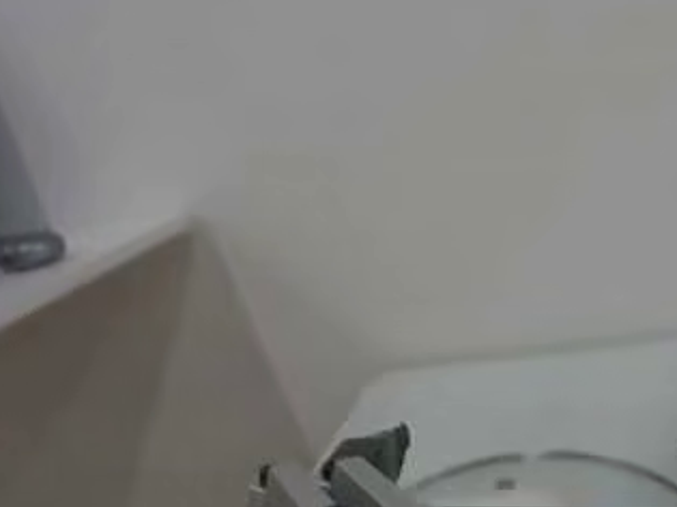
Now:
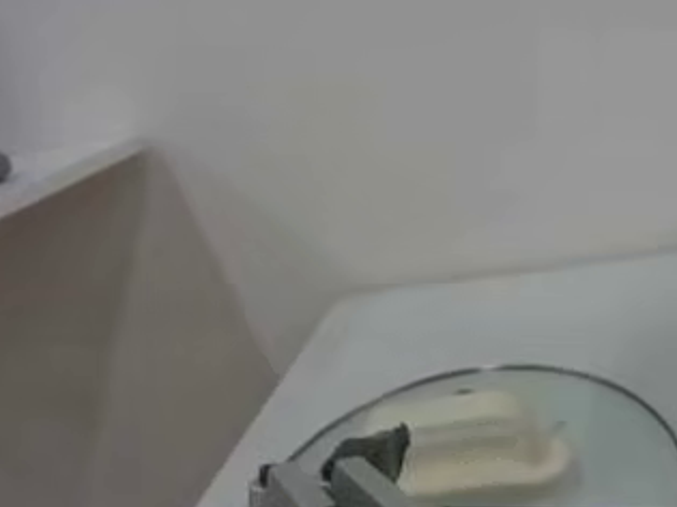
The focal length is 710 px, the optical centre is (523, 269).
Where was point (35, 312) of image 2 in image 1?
[77, 383]
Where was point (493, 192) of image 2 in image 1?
[531, 271]
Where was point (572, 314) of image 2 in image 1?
[613, 398]
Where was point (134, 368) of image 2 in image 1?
[170, 440]
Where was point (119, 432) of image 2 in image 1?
[152, 504]
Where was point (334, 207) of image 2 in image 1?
[373, 284]
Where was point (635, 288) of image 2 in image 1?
[676, 371]
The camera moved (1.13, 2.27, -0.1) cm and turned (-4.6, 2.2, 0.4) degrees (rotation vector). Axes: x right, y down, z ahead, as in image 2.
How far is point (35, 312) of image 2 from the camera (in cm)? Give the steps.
Same point in image 1: (77, 383)
Lens distortion: small
With the camera's turn undone = (77, 383) rotated by (4.6, -2.2, -0.4) degrees = (43, 331)
Disparity in y = 331 − 312 = 19 px
Pixels from centre = 331 − 269 = 62 px
Depth = (focal length × move down − pixels from centre × move ahead) / disparity = (710 × 2.27 − 62 × (-0.1)) / 19 = (1611.7 − (-6.2)) / 19 = 1617.9 / 19 = 85.2 cm
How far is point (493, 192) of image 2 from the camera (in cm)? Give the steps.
Same point in image 1: (531, 271)
Lens distortion: small
With the camera's turn undone = (531, 271) rotated by (4.6, -2.2, -0.4) degrees = (504, 214)
Disparity in y = 214 − 192 = 22 px
Pixels from centre = 214 − 269 = -55 px
Depth = (focal length × move down − pixels from centre × move ahead) / disparity = (710 × 2.27 − (-55) × (-0.1)) / 22 = (1611.7 − 5.5) / 22 = 1606.2 / 22 = 73.0 cm
